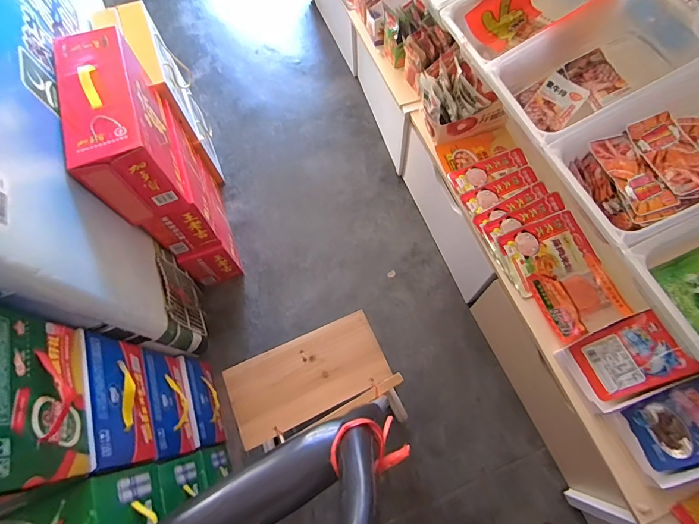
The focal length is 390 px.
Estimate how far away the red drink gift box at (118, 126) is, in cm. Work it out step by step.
Endpoints: (88, 31), (136, 224)
True size ~ 40.2 cm
Size in the image = sqrt((136 - 88)**2 + (224 - 31)**2) = 199 px
Distance from the camera = focal length * true size / size in the image = 390 * 40.2 / 199 = 78.8 cm
